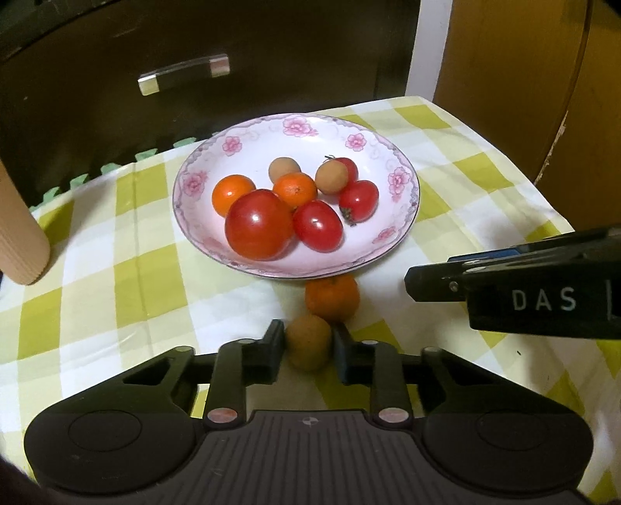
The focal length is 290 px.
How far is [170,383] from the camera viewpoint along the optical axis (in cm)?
7.0

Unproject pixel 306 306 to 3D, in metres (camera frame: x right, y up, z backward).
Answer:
(-0.002, -0.026, -0.175)

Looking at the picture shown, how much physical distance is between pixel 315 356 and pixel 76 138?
1.031 ft

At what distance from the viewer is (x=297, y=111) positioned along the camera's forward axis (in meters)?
0.301

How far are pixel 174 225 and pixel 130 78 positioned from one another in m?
0.163

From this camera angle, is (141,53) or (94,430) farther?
(141,53)

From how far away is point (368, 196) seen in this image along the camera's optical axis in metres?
0.193

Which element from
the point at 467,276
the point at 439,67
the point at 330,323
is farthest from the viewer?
the point at 439,67

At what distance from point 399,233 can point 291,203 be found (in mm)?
72

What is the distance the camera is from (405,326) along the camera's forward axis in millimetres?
169

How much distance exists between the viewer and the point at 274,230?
16.4 cm

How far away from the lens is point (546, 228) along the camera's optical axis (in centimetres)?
21.3

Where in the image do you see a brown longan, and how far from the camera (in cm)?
[309, 342], 13.7 cm

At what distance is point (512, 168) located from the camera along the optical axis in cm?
26.1

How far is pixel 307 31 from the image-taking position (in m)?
0.227

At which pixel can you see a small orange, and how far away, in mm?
(332, 297), 156 mm

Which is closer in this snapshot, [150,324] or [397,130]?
[150,324]

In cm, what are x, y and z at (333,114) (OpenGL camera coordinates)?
(2.8, 16.8, -30.0)

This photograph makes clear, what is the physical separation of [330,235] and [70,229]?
237mm
